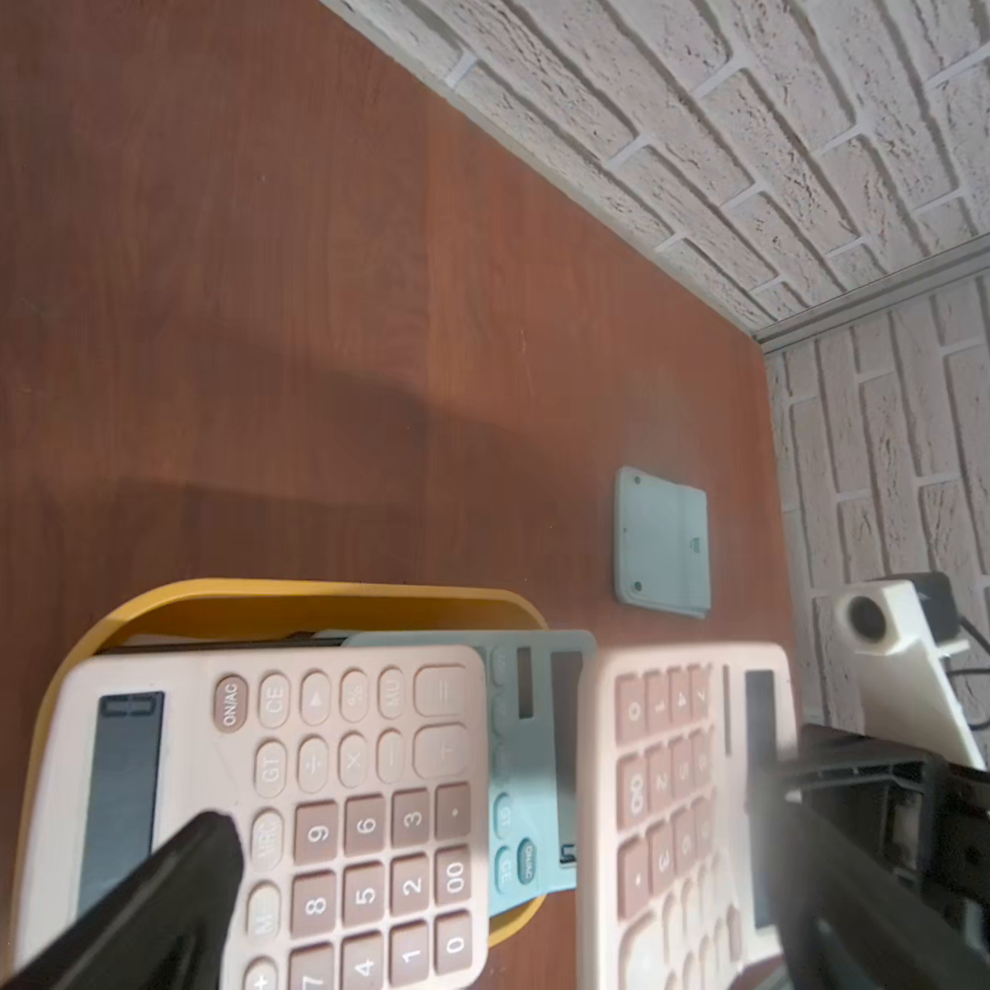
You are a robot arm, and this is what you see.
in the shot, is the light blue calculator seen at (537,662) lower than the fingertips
no
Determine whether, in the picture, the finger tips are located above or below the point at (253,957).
above
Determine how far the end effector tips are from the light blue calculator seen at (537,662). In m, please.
0.196 metres
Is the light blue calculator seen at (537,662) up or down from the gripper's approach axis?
down
